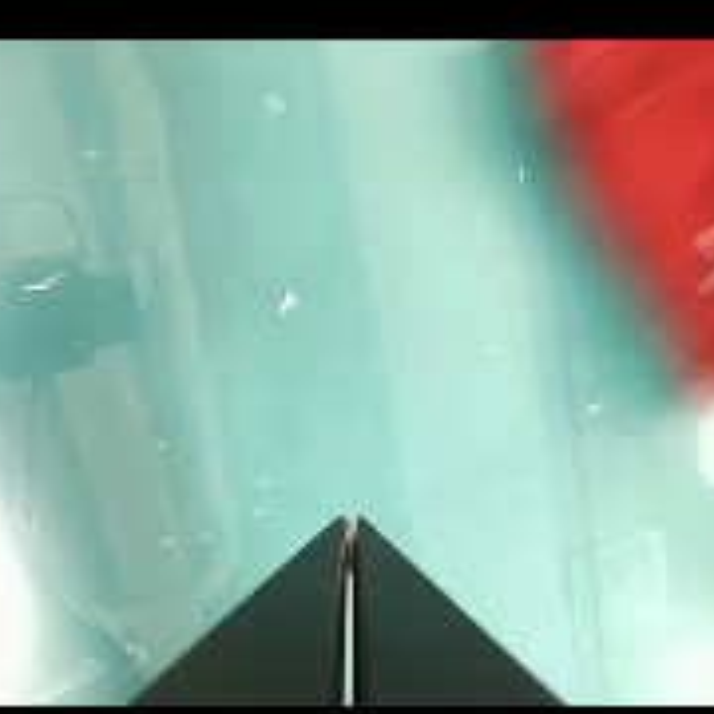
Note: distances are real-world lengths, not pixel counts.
Euclidean the spot at (x=184, y=521)–the spot at (x=434, y=204) ... 13.7 cm
the spot at (x=434, y=204) distance from lens ... 32.7 cm
camera range to the spot at (x=184, y=521) ... 32.0 cm
the spot at (x=676, y=156) distance from the spot at (x=327, y=144) ... 13.5 cm
the spot at (x=113, y=517) camera distance ... 31.1 cm
